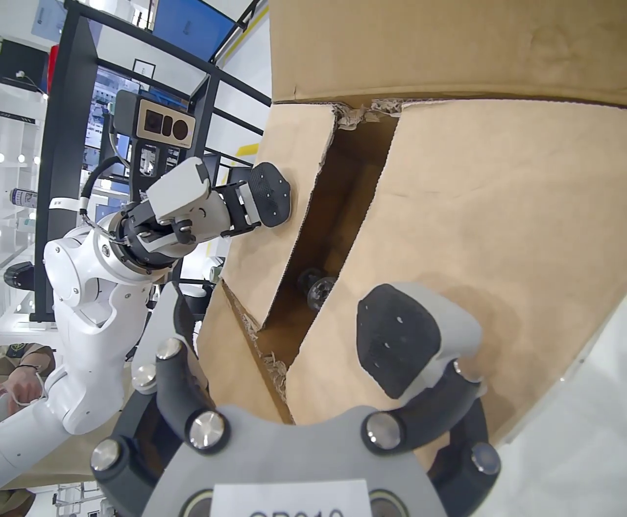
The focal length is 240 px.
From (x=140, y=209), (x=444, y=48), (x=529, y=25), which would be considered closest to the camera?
(x=529, y=25)

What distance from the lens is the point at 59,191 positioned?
58.7 cm

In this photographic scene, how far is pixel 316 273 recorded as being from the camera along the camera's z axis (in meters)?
0.363

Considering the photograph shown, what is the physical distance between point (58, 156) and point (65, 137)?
0.061 metres

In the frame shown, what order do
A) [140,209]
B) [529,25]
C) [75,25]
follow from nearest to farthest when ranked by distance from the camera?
[529,25] → [140,209] → [75,25]

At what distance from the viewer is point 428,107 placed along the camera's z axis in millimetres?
126

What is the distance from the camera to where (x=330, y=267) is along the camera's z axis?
1.270 ft

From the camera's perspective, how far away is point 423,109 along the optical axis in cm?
12.8

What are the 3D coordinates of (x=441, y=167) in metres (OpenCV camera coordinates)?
(0.070, -0.044, 0.121)

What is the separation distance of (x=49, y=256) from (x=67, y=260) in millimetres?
32

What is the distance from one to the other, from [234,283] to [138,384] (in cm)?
24.5

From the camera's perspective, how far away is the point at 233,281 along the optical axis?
0.315 meters

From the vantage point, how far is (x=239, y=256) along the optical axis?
310 millimetres

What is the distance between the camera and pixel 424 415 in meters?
0.060

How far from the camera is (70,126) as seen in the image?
581mm

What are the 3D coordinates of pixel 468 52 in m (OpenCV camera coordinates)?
(0.076, -0.094, 0.102)

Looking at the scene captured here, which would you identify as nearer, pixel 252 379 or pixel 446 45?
pixel 446 45

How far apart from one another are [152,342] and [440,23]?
19.3 centimetres

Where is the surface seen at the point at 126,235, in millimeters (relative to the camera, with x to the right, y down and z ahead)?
(-161, -15, 207)

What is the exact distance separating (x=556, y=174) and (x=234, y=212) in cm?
22.9

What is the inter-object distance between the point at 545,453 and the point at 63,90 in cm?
97.2

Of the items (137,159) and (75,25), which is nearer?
(137,159)

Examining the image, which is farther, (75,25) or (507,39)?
(75,25)
